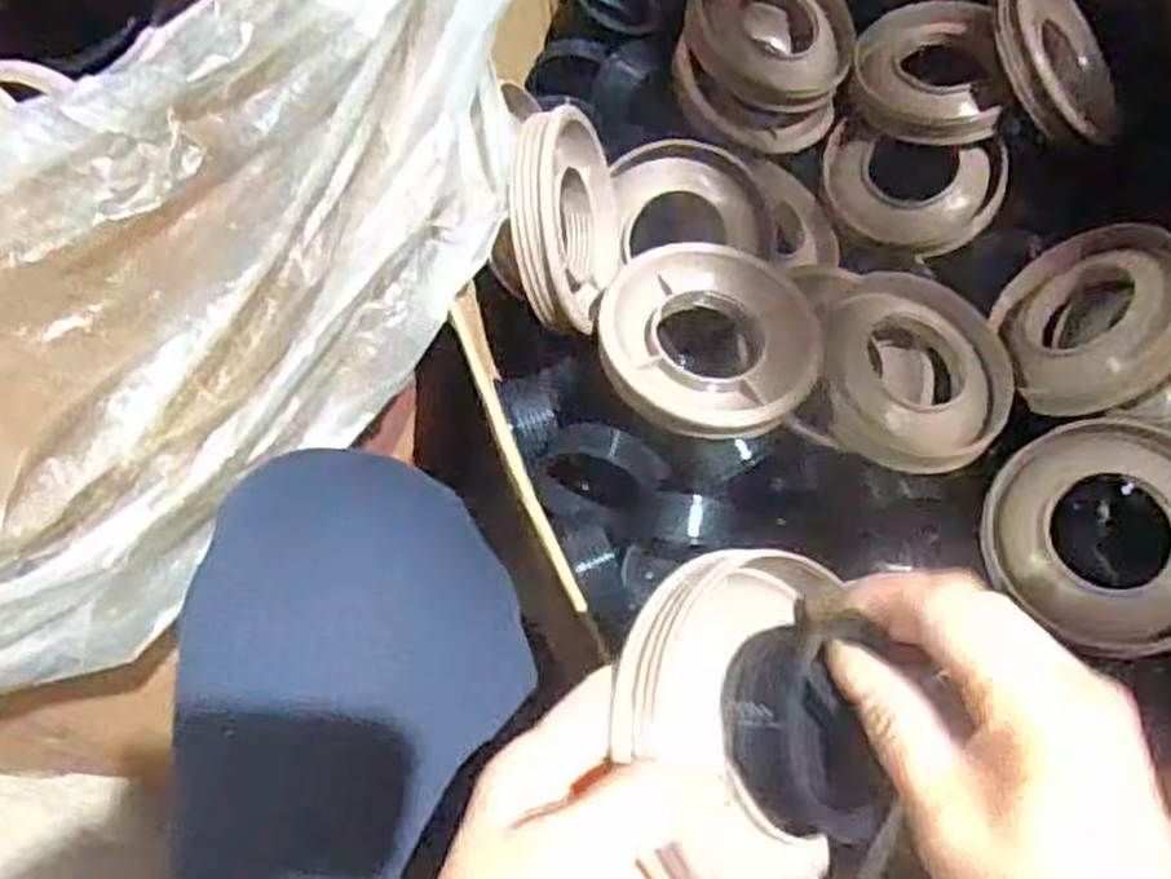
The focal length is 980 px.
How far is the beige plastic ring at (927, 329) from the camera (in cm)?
59.3
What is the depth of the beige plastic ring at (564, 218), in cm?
56.8
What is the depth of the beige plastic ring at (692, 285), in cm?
56.5
